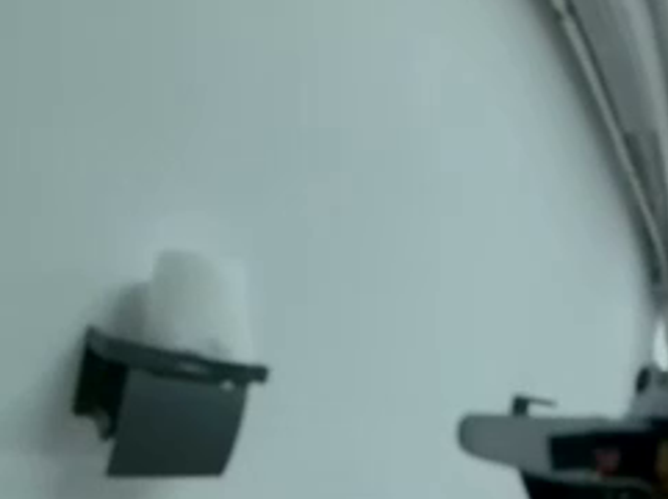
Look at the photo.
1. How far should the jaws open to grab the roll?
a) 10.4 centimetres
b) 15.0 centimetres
a
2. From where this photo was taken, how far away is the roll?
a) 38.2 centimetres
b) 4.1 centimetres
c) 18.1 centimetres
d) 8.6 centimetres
a
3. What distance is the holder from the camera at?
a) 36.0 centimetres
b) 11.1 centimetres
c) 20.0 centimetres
a
